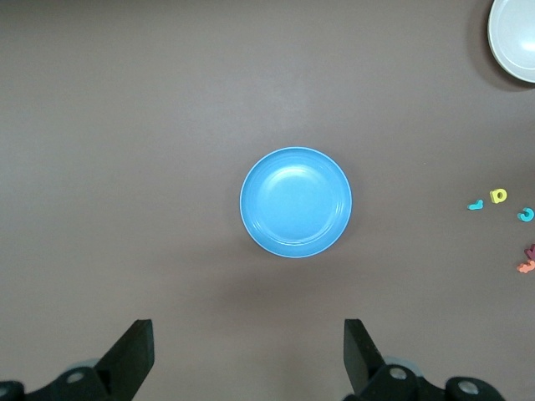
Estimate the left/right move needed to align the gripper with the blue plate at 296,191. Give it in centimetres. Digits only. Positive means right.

5.7

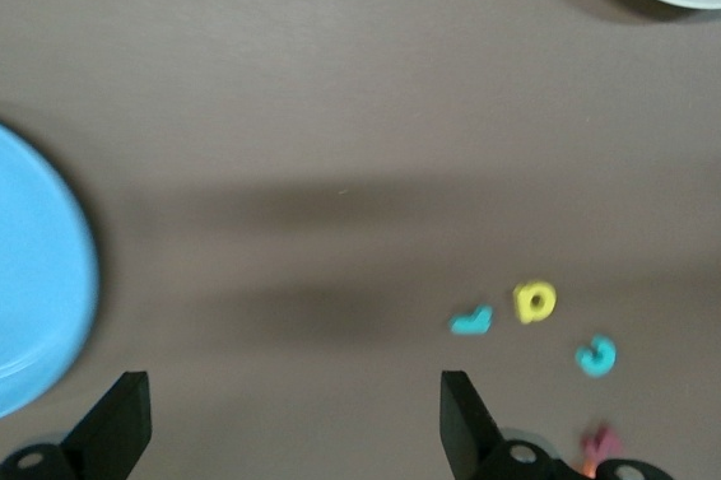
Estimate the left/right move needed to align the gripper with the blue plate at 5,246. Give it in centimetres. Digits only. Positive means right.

-18.3

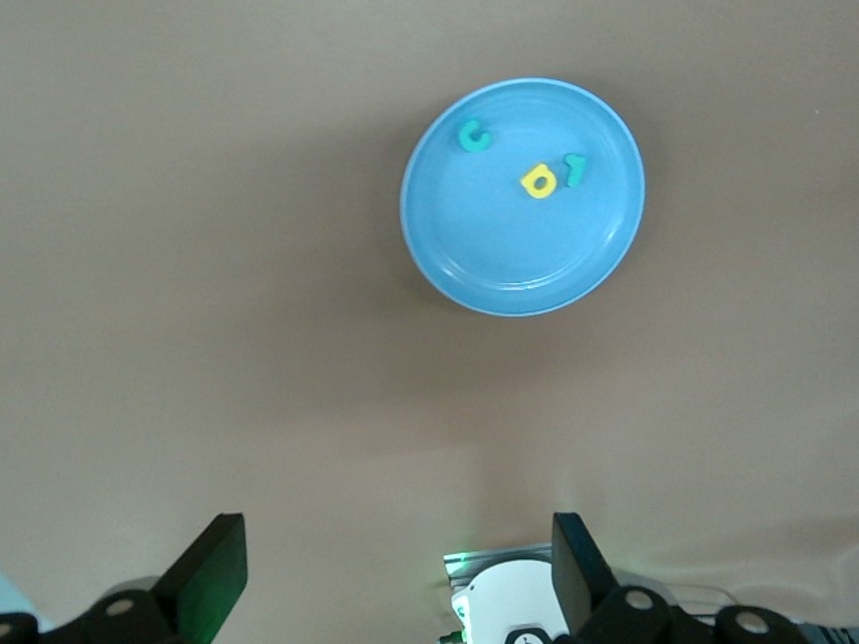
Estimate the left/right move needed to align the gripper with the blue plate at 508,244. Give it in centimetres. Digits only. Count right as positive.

7.5

